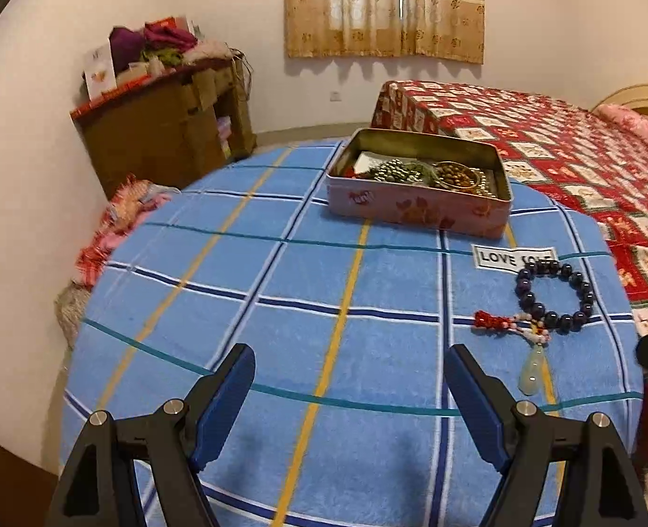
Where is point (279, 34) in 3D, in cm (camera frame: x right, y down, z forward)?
(-35.9, -163.3, 158.6)

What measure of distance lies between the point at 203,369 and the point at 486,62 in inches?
103.43

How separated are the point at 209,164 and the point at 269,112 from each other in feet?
3.521

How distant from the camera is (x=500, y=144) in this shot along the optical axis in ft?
1.599

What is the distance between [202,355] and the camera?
19.8cm

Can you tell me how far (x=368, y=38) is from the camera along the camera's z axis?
157.8 centimetres

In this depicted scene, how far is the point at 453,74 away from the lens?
177.5cm

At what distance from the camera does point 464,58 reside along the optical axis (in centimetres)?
161.7

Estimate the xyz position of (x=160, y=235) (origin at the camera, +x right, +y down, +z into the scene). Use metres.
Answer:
(-0.202, -0.035, 0.317)

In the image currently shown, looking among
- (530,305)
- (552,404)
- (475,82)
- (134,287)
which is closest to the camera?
(552,404)

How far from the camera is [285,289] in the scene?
24.5 centimetres

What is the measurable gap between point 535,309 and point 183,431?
0.244m

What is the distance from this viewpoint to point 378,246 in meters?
0.273

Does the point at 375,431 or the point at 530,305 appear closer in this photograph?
the point at 375,431

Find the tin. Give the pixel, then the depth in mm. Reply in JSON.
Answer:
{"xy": [419, 209], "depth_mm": 279}

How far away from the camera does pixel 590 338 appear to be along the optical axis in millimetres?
154

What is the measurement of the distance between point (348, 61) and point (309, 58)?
288 mm

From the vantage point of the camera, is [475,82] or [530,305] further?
[475,82]
